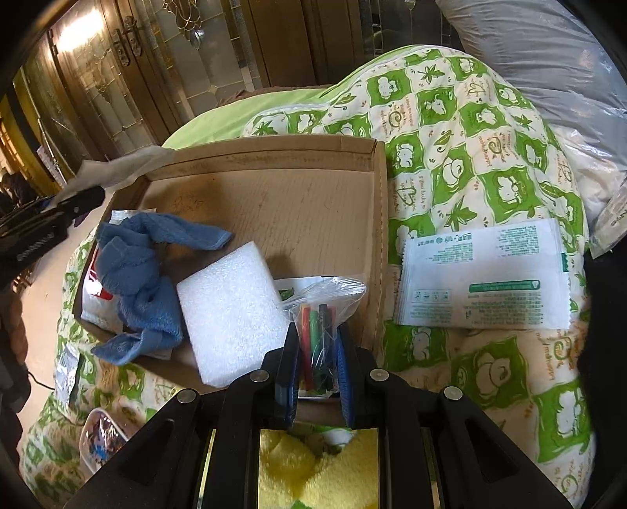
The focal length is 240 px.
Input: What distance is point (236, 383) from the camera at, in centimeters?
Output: 7.2
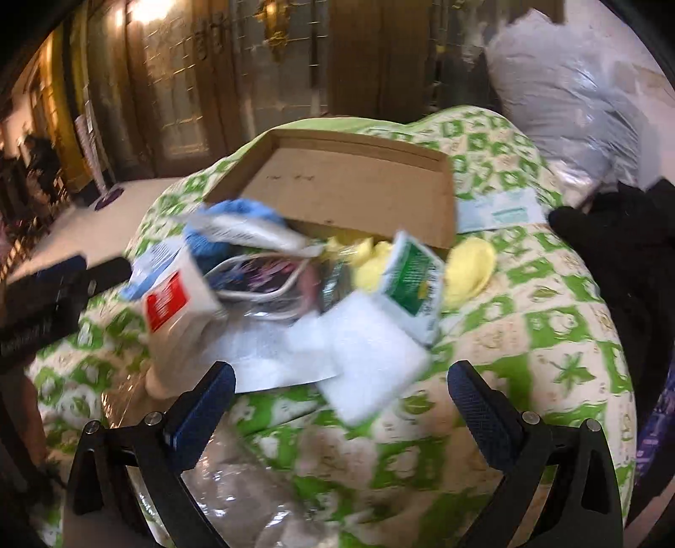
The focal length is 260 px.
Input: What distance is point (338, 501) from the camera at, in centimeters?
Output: 12.3
